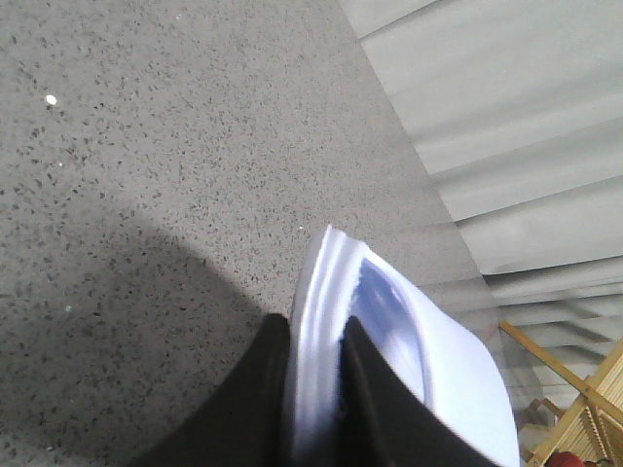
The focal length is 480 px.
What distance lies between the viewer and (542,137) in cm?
66.0

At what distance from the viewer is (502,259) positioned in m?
0.91

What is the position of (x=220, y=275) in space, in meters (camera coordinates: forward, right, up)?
(0.272, -0.052, -0.035)

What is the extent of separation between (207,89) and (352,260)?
21.2cm

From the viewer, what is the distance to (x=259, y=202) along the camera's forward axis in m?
0.32

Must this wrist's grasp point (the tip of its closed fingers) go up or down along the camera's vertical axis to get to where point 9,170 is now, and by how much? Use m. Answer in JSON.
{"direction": "up", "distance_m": 0.049}

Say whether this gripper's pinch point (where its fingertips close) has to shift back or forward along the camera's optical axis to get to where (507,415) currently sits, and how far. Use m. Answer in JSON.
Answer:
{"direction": "forward", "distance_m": 0.039}

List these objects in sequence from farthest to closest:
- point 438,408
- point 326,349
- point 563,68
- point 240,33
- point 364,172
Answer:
1. point 563,68
2. point 364,172
3. point 240,33
4. point 438,408
5. point 326,349

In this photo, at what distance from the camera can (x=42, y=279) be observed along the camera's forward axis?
18.4 centimetres

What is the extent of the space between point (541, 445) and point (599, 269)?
34.0 centimetres

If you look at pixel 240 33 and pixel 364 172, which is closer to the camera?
pixel 240 33

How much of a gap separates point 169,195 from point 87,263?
0.201 ft

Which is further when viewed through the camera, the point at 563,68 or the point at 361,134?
the point at 563,68

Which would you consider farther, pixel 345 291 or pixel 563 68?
pixel 563 68

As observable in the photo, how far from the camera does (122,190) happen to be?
0.23 meters

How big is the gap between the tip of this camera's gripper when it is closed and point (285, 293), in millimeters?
211

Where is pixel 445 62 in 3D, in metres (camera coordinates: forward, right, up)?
(0.599, 0.165, 0.188)

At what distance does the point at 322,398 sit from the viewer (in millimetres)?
92

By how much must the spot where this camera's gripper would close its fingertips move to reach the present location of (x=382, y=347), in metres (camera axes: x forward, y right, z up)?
(0.040, 0.023, -0.010)

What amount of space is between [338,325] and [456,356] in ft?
0.20

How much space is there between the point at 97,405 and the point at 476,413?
0.473 feet

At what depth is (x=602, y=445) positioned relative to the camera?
39.81 inches

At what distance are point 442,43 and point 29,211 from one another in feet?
1.69

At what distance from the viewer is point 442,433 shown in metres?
0.07

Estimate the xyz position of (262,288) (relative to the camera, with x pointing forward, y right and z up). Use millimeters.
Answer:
(304, -32, -47)

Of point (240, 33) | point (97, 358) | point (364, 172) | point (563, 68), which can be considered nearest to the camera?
point (97, 358)

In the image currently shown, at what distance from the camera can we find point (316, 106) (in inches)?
17.09
